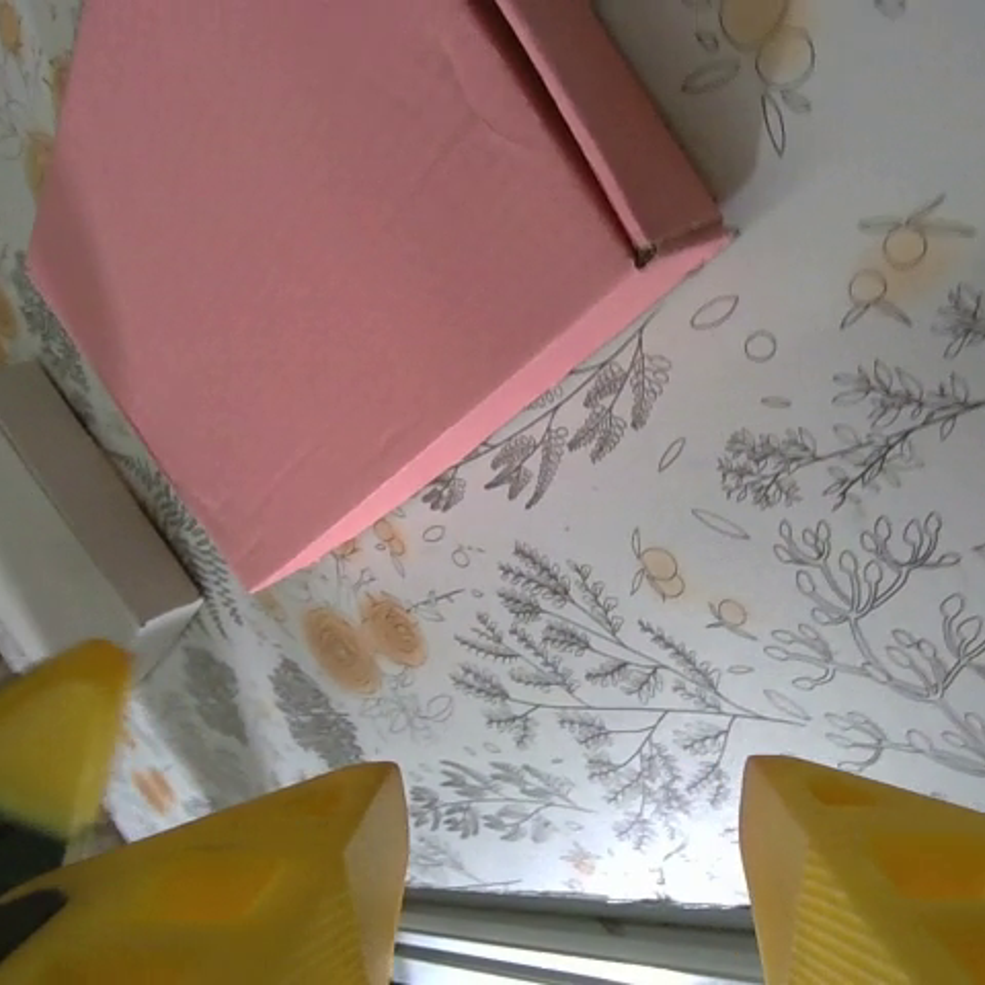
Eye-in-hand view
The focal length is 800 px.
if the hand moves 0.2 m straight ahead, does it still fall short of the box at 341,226 No
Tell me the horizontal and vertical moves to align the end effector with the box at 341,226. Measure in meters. Move 0.046 m left and 0.052 m up to align with the box at 341,226.
